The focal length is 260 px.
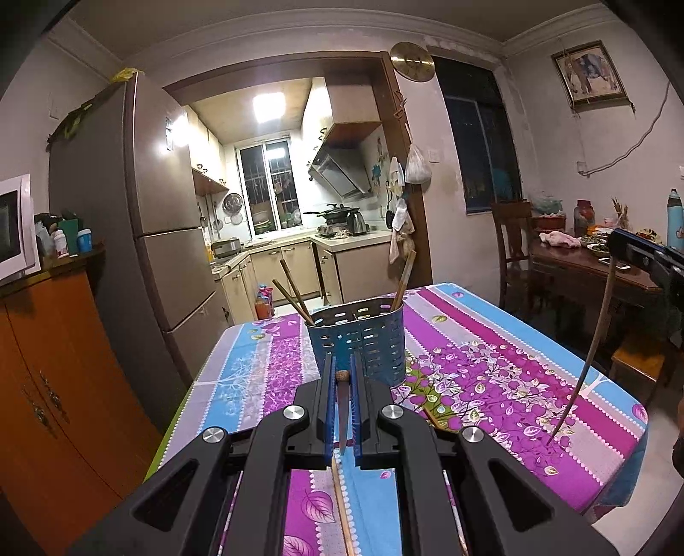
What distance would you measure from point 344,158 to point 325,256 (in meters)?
0.98

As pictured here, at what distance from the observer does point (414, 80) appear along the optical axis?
1339 millimetres

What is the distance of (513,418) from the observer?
287 millimetres

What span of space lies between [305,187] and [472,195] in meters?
2.44

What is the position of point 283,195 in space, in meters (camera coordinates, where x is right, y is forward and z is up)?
(-0.821, 3.525, 1.373)

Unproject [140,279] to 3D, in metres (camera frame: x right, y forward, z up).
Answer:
(-0.713, 0.734, 0.041)

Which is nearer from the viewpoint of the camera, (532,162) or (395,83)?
(395,83)

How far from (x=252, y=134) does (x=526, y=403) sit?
384.2 centimetres

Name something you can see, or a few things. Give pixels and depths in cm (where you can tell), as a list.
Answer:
- brown chopstick (343, 411)
- blue perforated utensil holder (359, 342): 39.0 cm
- fridge (141, 240): 70.3 cm
- orange cabinet (56, 385)
- floral tablecloth (492, 377): 38.6 cm
- chair (513, 252): 177.2 cm

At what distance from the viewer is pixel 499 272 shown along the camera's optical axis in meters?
1.87

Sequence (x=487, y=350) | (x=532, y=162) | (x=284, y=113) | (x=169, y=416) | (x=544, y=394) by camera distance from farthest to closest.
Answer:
1. (x=284, y=113)
2. (x=532, y=162)
3. (x=169, y=416)
4. (x=487, y=350)
5. (x=544, y=394)

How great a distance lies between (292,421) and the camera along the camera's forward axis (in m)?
0.07

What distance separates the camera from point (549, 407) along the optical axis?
0.28 metres

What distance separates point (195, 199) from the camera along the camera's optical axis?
3.874 ft

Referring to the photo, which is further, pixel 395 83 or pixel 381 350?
pixel 395 83

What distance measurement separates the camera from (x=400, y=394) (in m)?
0.41

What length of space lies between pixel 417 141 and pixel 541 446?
5.644 ft

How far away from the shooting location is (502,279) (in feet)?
6.02
